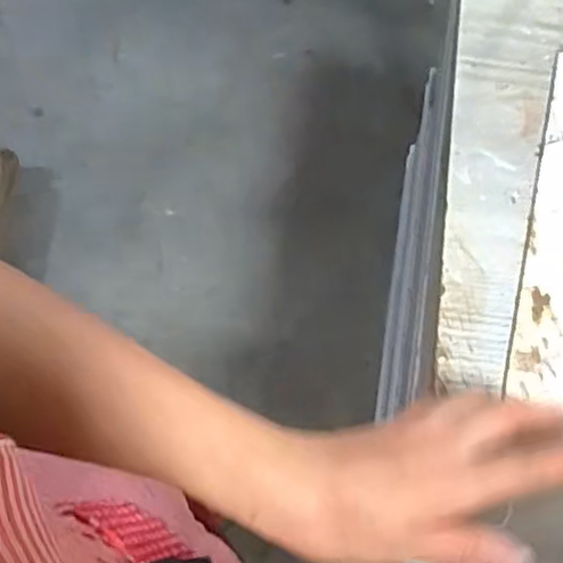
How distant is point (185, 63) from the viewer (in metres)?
1.692

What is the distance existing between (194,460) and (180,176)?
131.7 centimetres

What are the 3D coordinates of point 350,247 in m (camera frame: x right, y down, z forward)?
(0.146, -0.064, 1.500)

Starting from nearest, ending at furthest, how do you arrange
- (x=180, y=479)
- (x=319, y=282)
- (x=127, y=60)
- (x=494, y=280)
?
(x=180, y=479)
(x=494, y=280)
(x=319, y=282)
(x=127, y=60)

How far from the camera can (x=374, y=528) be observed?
29.2cm

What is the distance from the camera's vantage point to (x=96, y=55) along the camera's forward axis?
169.7 cm

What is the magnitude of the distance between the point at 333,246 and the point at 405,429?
3.902ft

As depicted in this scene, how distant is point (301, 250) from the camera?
1.514 metres

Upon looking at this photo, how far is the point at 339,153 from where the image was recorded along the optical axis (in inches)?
62.28

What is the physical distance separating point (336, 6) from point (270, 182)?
46.0 centimetres

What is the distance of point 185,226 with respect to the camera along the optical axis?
1.522 meters

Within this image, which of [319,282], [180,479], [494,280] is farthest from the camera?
[319,282]

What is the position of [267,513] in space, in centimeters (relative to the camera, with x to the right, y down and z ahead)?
(-0.6, 9.9, 29.7)

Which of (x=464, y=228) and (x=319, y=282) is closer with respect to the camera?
(x=464, y=228)

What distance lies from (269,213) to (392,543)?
1.285 metres

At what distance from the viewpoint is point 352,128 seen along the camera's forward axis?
160.0 centimetres

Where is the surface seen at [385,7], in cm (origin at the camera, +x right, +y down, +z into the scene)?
(24.2, -61.0, 170.0)

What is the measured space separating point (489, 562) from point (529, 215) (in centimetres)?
25.3

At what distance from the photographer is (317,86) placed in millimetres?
1658

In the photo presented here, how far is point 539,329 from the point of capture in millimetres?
443

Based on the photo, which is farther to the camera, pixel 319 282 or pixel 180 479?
pixel 319 282

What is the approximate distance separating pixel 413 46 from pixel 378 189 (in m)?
0.361

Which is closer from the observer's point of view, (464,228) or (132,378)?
(132,378)
